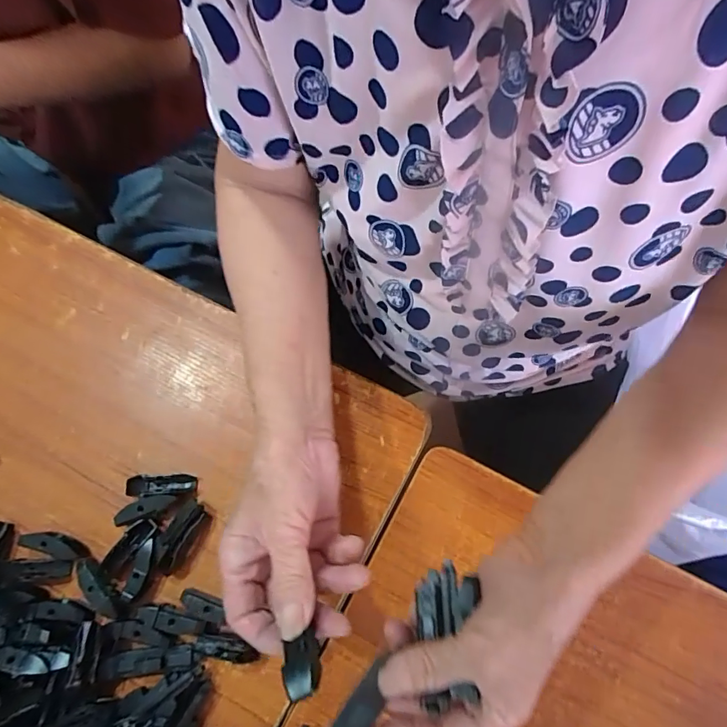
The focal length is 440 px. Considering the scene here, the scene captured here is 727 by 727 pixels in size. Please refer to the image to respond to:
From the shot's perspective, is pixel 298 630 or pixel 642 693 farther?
pixel 642 693

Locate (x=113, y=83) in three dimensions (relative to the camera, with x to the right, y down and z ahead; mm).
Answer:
(-309, -346, 611)

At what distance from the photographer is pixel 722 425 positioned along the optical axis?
0.781ft

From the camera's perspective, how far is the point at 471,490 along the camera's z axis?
1.119 feet

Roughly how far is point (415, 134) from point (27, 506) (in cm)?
40.7

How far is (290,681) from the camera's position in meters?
0.210

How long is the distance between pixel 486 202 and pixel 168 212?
0.542 metres

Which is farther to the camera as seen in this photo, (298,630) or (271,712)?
(271,712)

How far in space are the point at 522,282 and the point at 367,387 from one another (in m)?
0.154

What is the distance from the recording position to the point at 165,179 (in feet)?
2.176

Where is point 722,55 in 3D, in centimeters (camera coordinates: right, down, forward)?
(12.9, -10.9, 16.0)

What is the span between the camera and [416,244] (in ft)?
0.995

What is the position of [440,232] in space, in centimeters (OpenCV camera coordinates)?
(4.9, -7.9, 27.8)

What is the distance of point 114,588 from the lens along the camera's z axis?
33.9cm

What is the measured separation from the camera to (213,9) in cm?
24.5

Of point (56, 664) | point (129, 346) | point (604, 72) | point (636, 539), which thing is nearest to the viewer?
point (604, 72)

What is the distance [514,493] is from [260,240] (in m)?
0.271

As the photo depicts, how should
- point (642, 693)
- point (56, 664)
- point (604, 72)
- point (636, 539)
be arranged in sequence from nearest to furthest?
point (604, 72)
point (636, 539)
point (642, 693)
point (56, 664)

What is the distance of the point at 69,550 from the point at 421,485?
0.279m

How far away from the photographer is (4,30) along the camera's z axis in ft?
1.700

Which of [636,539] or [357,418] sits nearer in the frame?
[636,539]

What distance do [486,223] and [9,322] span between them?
42.7 centimetres

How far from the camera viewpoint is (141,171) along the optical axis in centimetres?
67.6
